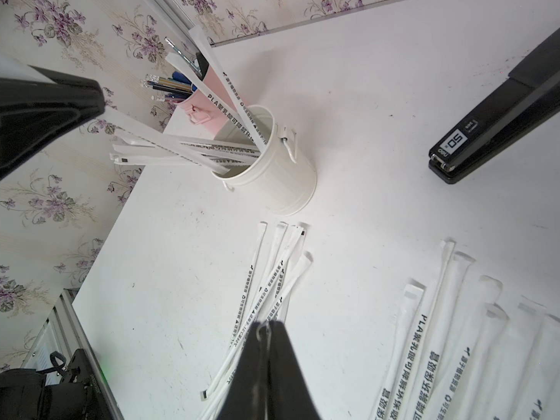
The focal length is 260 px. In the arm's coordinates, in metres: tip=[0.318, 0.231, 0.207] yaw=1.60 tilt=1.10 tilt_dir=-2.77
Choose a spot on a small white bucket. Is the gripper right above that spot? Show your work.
Small white bucket: at (281, 182)
Where the gripper would land: (383, 345)
Gap right in the image ≈ -0.065 m
Gap up in the image ≈ 0.152 m
Image right, in the arm's axes = (cos(yaw), sin(yaw)) = (cos(1.60), sin(1.60)) = (-0.029, 1.000)
Image up, in the arm's axes = (-sin(yaw), cos(yaw)) = (-1.000, -0.029)
Move = gap right × image right + gap up × image up = -0.065 × (-0.029, 1.000) + 0.152 × (-1.000, -0.029) = (-0.150, -0.069) m
Goal = tip + move = (0.318, 0.231) + (-0.150, -0.069) = (0.168, 0.162) m
Distance to move = √((-0.150)² + (-0.069)²) = 0.165 m
Lined up (within 0.02 m)? 0.165 ≥ 0.02, so no
